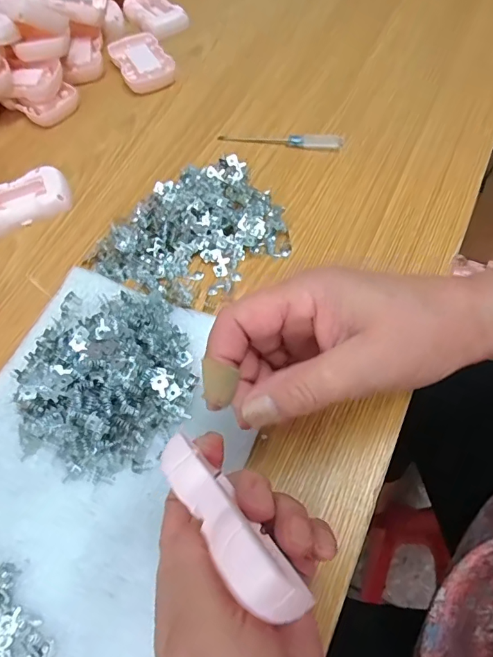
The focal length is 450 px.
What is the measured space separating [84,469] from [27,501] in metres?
0.040

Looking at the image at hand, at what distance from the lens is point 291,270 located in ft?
1.164

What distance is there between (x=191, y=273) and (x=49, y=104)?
272 millimetres

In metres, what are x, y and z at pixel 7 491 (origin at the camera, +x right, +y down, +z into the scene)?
(-0.149, 0.102, 0.278)

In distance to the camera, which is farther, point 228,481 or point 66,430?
point 66,430

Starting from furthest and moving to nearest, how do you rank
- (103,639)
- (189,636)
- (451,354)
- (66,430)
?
(66,430) → (103,639) → (451,354) → (189,636)

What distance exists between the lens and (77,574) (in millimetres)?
253

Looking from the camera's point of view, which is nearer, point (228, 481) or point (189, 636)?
point (189, 636)

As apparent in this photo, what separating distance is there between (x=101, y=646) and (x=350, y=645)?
0.218 meters

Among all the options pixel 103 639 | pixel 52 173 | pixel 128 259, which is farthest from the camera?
pixel 52 173

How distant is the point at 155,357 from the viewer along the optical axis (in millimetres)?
297

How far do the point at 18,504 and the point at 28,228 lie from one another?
238mm

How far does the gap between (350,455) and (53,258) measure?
285 millimetres

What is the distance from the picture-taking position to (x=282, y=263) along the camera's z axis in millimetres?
358

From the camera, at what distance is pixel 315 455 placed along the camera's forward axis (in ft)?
0.929

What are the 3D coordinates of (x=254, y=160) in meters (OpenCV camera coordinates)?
(0.008, -0.159, 0.423)

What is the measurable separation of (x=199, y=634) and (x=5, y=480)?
0.174 m

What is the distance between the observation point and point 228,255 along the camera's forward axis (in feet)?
1.177

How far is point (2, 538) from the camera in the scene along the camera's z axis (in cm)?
26.6

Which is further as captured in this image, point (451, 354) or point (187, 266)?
point (187, 266)

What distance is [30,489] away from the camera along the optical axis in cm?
27.7

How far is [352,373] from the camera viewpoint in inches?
7.90

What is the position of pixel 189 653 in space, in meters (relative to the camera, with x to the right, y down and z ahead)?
(-0.022, 0.125, 0.171)
